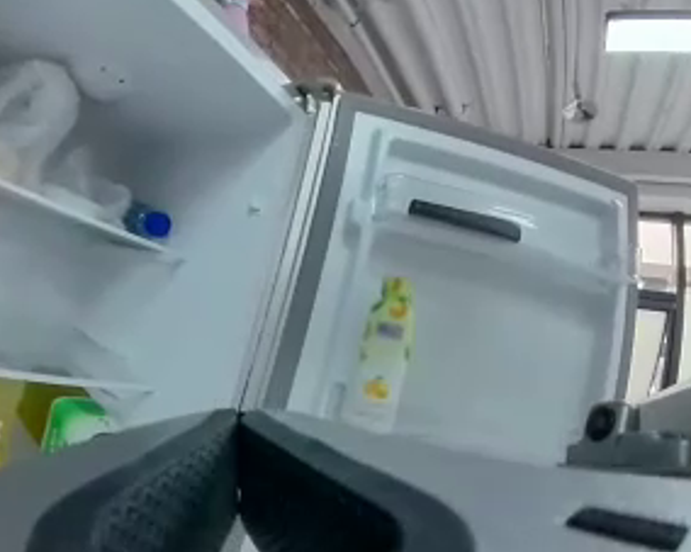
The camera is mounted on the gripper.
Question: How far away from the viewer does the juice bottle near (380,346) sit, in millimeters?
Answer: approx. 379 millimeters

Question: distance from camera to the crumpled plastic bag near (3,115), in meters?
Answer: approx. 0.314 meters

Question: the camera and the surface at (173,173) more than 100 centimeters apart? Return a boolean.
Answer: false

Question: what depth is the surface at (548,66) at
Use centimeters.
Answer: approx. 194.3 centimeters

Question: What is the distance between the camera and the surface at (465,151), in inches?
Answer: approx. 18.4 inches

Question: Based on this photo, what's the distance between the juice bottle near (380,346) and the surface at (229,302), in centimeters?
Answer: approx. 20.5 centimeters

